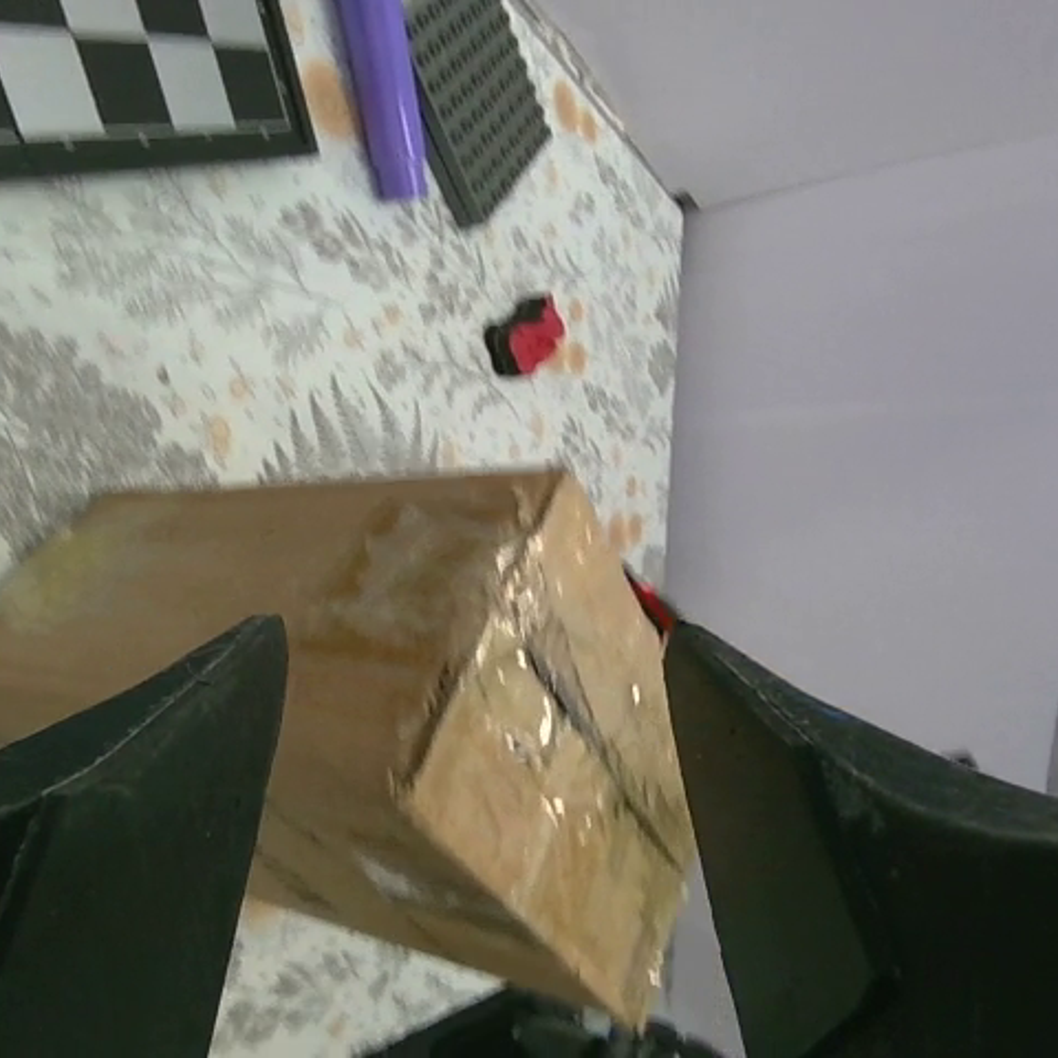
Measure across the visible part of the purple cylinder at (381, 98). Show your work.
Real span ~ 3.2 cm
Opposite edges: (358, 103), (415, 92)
Apparent span = sqrt((415 - 358)**2 + (103 - 92)**2) = 58 px
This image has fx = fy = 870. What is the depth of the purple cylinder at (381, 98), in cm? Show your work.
Distance = focal length * real span / apparent span = 870 * 3.2 / 58 = 48.0 cm
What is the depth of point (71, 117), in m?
0.32
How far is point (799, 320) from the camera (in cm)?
86.8
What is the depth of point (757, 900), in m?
0.10
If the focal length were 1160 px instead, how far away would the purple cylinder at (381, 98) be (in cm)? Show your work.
Distance = focal length * real span / apparent span = 1160 * 3.2 / 58 = 64.0 cm
